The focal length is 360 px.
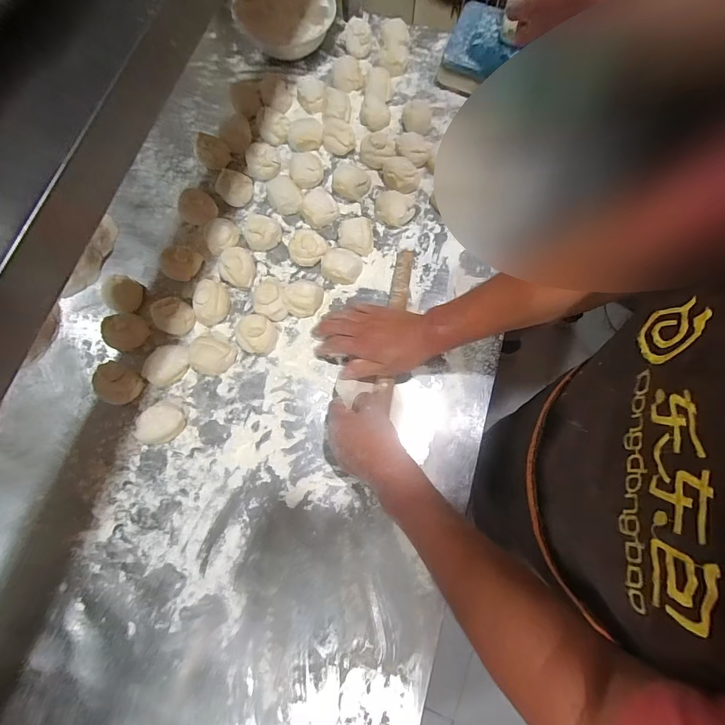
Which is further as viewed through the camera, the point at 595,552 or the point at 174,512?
the point at 174,512

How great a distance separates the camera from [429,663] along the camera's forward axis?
40.7 centimetres

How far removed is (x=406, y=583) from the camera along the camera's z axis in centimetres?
42.7

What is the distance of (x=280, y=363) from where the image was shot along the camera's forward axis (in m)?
0.500

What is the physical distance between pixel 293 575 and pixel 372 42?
33.78 inches

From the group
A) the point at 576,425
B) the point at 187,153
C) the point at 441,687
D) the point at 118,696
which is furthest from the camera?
the point at 441,687

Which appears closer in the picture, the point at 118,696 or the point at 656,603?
the point at 656,603

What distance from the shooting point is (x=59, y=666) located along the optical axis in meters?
0.394

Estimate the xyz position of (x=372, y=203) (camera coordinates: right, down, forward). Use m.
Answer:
(0.017, -0.250, 0.578)

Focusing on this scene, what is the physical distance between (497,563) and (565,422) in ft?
0.457

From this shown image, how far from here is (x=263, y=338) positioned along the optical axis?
1.579ft

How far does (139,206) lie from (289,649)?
2.084 feet

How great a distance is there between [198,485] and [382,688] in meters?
0.313

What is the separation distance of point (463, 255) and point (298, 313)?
0.864ft

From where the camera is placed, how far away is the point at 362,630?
0.416m

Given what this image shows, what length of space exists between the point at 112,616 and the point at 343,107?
2.497 feet

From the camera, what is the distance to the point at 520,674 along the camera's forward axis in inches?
9.53

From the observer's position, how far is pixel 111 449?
1.505 ft

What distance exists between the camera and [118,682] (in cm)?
39.6

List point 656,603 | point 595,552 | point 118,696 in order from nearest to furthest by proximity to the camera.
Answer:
point 656,603
point 595,552
point 118,696

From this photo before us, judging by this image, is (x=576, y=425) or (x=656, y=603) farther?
(x=576, y=425)

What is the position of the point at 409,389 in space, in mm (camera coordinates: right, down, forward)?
(65, 39, 500)

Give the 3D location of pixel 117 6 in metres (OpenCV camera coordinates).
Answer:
(-0.172, -0.250, 0.262)
